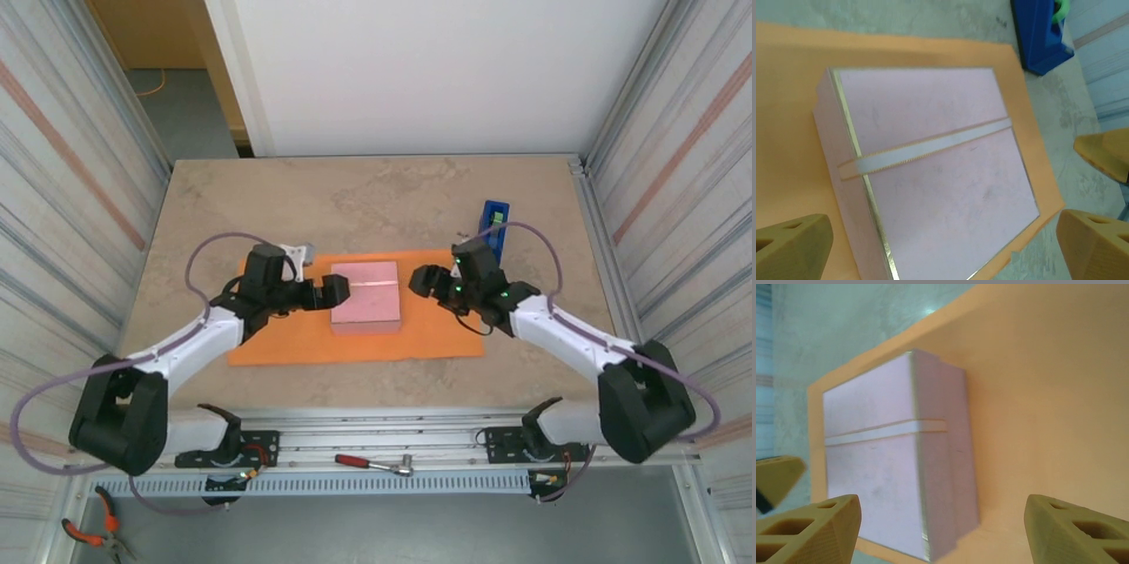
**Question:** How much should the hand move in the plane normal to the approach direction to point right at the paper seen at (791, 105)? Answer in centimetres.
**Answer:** Left: 11.3 centimetres; up: 2.1 centimetres

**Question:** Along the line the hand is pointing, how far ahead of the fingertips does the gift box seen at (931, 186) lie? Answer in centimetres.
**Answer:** 4.9 centimetres

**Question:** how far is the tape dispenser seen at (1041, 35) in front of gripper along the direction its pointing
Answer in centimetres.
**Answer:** 33.8 centimetres

